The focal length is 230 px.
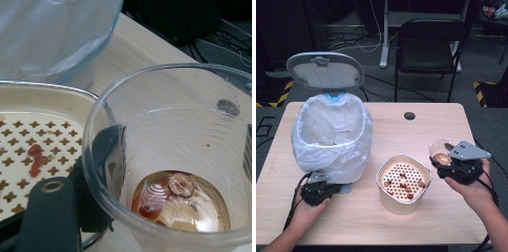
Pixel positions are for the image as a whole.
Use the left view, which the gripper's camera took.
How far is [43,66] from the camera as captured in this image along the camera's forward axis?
0.278m

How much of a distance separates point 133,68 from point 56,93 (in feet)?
0.919

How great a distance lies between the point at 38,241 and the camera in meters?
0.054

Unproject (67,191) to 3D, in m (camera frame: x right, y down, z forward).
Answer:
(-0.016, 0.018, 0.070)

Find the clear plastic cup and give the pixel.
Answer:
(195, 158)

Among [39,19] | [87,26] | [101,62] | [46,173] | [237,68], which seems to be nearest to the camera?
[46,173]

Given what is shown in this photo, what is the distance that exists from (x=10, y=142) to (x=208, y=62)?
181.9 centimetres

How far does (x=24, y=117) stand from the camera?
21.6 centimetres

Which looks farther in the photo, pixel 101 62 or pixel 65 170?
pixel 101 62

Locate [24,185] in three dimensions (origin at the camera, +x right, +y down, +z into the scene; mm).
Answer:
(-69, 42, 176)

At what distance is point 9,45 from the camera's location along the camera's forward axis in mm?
244

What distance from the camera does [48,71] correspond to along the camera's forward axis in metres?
0.287

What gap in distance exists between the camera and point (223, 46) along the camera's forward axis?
1.989m

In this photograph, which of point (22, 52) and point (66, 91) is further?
point (22, 52)

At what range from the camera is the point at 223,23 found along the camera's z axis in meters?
2.131

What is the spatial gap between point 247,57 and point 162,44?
1.745m

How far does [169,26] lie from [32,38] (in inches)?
70.29

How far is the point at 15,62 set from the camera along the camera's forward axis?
26.1 centimetres
